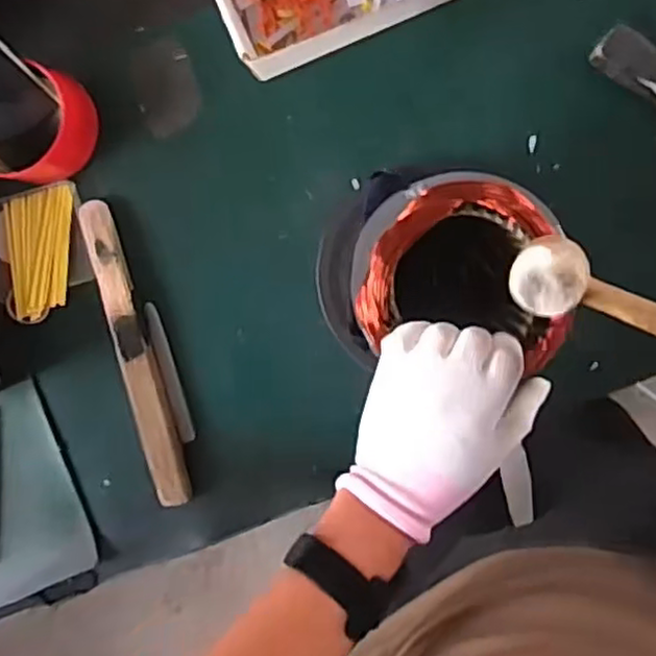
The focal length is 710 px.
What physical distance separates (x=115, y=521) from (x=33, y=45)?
44.2 centimetres

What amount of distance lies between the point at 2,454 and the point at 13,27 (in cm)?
39.4

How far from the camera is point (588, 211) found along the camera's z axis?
2.054 feet

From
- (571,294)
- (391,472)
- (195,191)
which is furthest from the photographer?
(195,191)

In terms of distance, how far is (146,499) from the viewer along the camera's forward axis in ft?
2.286

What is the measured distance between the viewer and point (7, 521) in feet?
2.329

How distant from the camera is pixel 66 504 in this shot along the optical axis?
70.1 centimetres

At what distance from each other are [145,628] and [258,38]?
1271mm

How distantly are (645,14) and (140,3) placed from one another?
18.25 inches

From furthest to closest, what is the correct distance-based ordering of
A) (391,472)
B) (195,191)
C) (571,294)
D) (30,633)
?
(30,633) → (195,191) → (391,472) → (571,294)

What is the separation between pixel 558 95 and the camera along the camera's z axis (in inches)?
24.00

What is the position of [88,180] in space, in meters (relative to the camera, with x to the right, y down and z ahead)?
(-0.225, -0.139, 0.662)

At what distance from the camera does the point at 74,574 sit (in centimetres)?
70.4

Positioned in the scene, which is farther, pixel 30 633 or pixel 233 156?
pixel 30 633

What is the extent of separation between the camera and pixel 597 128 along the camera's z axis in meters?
0.611

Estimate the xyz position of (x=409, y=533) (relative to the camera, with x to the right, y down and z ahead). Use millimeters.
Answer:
(53, 130, 474)

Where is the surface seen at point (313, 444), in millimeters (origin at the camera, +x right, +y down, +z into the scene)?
(-13, 104, 665)

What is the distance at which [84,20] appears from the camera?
637 millimetres

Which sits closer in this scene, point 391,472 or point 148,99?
point 391,472

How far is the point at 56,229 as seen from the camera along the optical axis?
659mm

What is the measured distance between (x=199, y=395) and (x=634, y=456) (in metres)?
0.515

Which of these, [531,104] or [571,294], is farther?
[531,104]

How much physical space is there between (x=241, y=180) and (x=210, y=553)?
3.361ft
